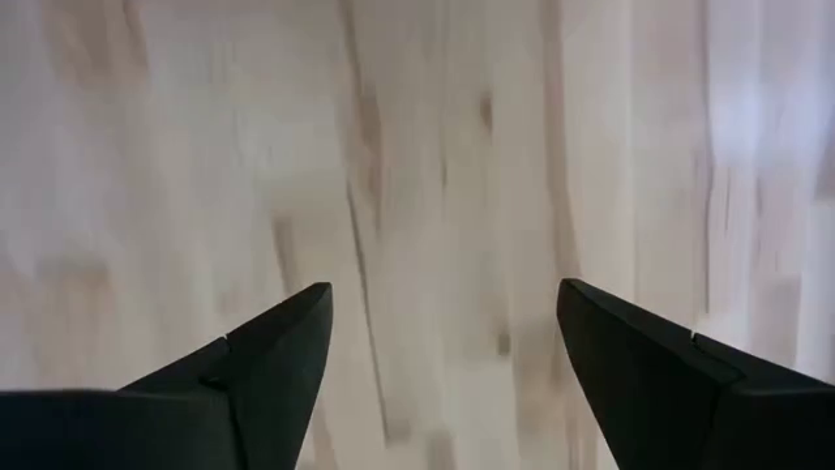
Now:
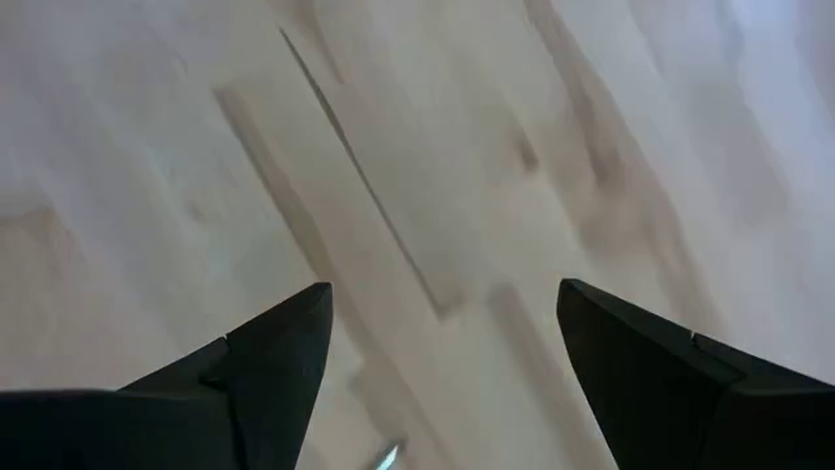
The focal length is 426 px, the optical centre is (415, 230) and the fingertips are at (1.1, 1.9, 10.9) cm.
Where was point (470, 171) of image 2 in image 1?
[454, 341]
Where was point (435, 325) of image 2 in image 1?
[380, 446]
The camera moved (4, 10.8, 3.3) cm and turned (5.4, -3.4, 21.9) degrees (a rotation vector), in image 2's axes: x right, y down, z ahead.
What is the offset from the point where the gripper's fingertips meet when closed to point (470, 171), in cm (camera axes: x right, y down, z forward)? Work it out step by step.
Match in image 1: (454, 341)
Lens distortion: small
Corrected for the turn = (454, 341) rotated by (-5.4, 3.4, -21.9) degrees = (528, 357)
Parallax in y = 357 - 171 = 186 px
Pixels from centre = 357 - 230 = 127 px
Depth = (focal length * move down - pixels from centre * move ahead) / parallax = (426 * 10.8 - 127 * 3.3) / 186 = (4600.8 - 419.1) / 186 = 4181.7 / 186 = 22.5 cm
Right of the camera = (x - centre x) * depth / focal length = (470 - 415) * 22.5 / 426 = 2.9 cm
Down from the camera = (y - centre y) * depth / focal length = (171 - 230) * 22.5 / 426 = -3.1 cm
Offset = (right, down, depth) - fingertips = (2.9, -3.1, 22.5) - (1.1, 1.9, 10.9) = (1.8, -5.0, 11.6) cm
Between the fingers? no
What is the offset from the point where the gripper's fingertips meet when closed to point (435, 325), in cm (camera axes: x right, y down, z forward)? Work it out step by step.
Match in image 1: (380, 446)
Lens distortion: small
Corrected for the turn = (380, 446) rotated by (-5.4, 3.4, -21.9) degrees = (499, 491)
Parallax in y = 491 - 325 = 166 px
Pixels from centre = 491 - 230 = 261 px
Depth = (focal length * move down - pixels from centre * move ahead) / parallax = (426 * 10.8 - 261 * 3.3) / 166 = (4600.8 - 861.3) / 166 = 3739.5 / 166 = 22.5 cm
Right of the camera = (x - centre x) * depth / focal length = (435 - 415) * 22.5 / 426 = 1.1 cm
Down from the camera = (y - centre y) * depth / focal length = (325 - 230) * 22.5 / 426 = 5.0 cm
Offset = (right, down, depth) - fingertips = (1.1, 5.0, 22.5) - (1.1, 1.9, 10.9) = (0.0, 3.1, 11.6) cm
Between the fingers? no
